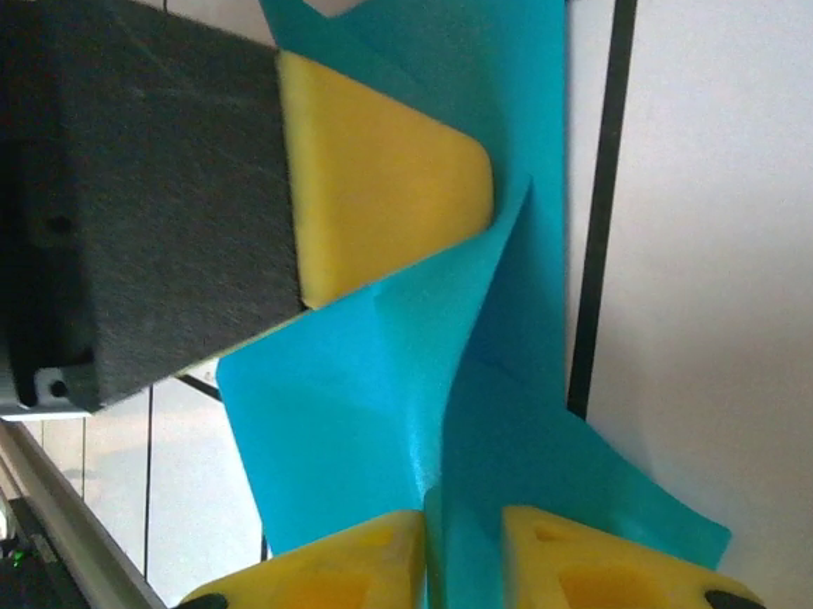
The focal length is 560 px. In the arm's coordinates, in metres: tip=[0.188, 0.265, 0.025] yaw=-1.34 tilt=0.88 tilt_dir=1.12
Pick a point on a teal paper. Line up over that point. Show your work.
Teal paper: pixel (413, 393)
Where the gripper would land: (496, 524)
Gap right in the picture: about -0.020 m
Gap up in the picture: about 0.022 m
Picture right, in the arm's axes = (cos(yaw), sin(yaw)) = (cos(-1.34), sin(-1.34)) = (0.229, -0.973)
Picture up, in the arm's axes = (-sin(yaw), cos(yaw)) = (0.973, 0.229)
Move = gap right * picture right + gap up * picture up = -0.020 * (0.229, -0.973) + 0.022 * (0.973, 0.229) = (0.017, 0.024) m
New position = tip + move = (0.188, 0.265) + (0.017, 0.024) = (0.205, 0.289) m
Distance to move = sqrt(0.017^2 + 0.024^2) = 0.029 m
Lined up already (within 0.02 m)? 0.029 >= 0.02, so no
